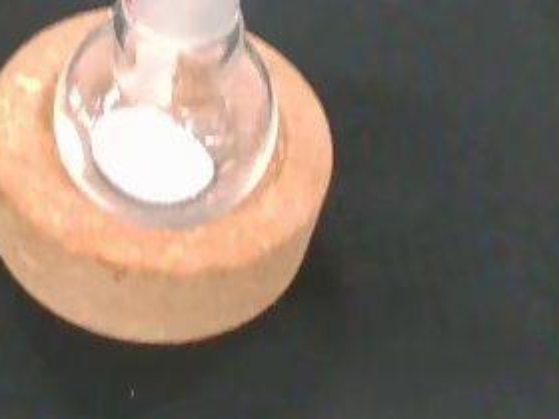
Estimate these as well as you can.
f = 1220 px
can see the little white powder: yes
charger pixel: not in frame
